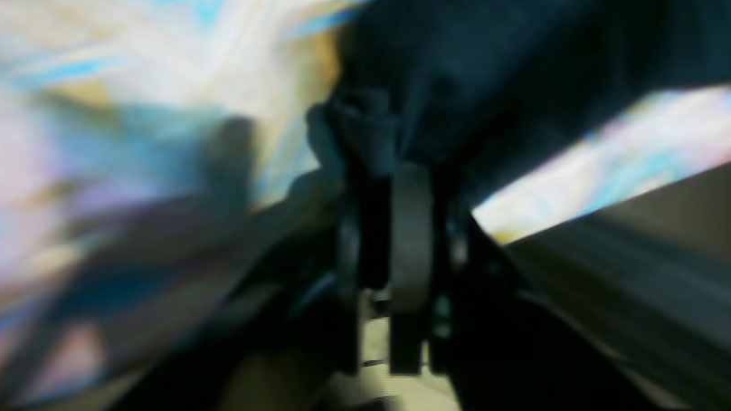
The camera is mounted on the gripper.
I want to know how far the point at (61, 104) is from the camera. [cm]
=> 10.2cm or so.
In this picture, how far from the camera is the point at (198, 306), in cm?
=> Around 12.3cm.
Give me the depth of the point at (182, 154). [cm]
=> Somewhere near 11.1cm.
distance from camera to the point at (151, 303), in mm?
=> It's 120mm away.
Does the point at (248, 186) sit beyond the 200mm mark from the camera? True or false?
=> false
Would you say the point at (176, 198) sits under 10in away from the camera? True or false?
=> true
